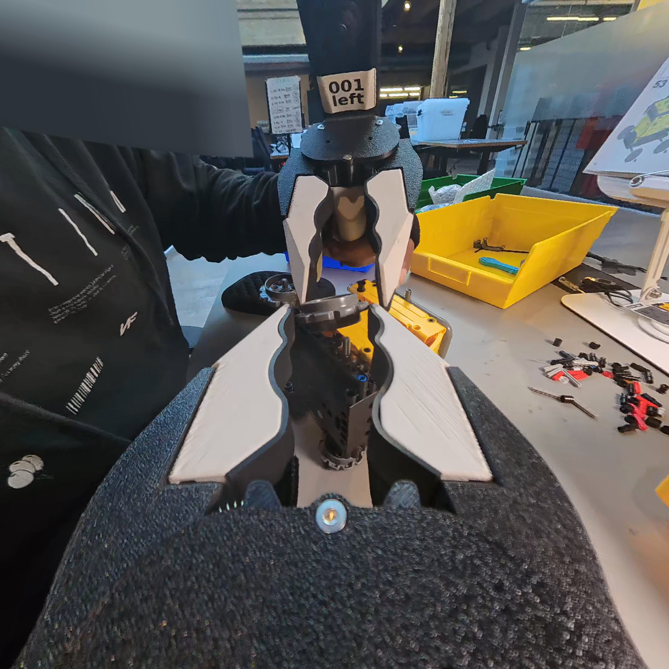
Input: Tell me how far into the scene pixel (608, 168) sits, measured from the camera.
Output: The camera is 36.8 centimeters from pixel (608, 168).
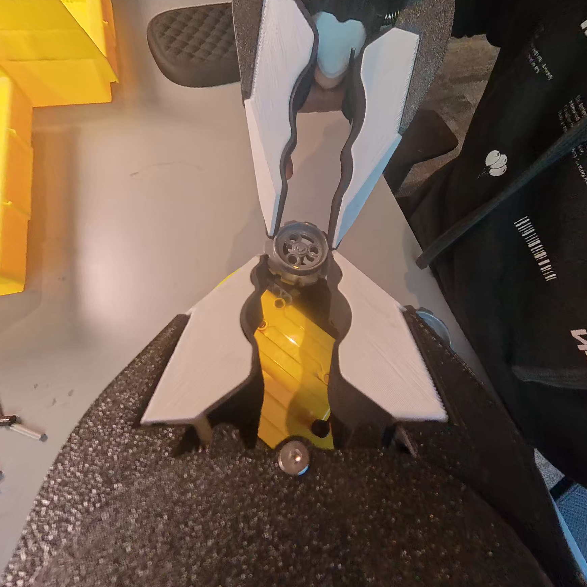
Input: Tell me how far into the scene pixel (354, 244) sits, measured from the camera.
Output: The camera is 29.7 centimeters from pixel (354, 244).
